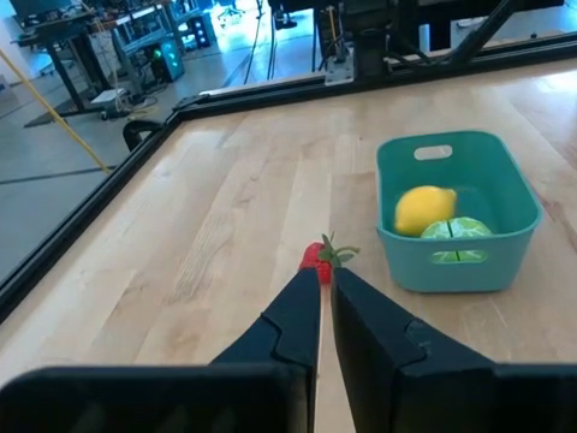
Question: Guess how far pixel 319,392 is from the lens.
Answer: Approximately 23.3 centimeters.

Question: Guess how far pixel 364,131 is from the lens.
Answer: Approximately 52.5 centimeters.

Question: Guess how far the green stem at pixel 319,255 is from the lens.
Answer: Approximately 29.8 centimeters.

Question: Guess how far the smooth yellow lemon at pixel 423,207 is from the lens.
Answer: Approximately 29.4 centimeters.

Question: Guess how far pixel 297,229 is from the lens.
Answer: Approximately 37.6 centimeters.

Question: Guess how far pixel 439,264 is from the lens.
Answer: Approximately 24.9 centimeters.

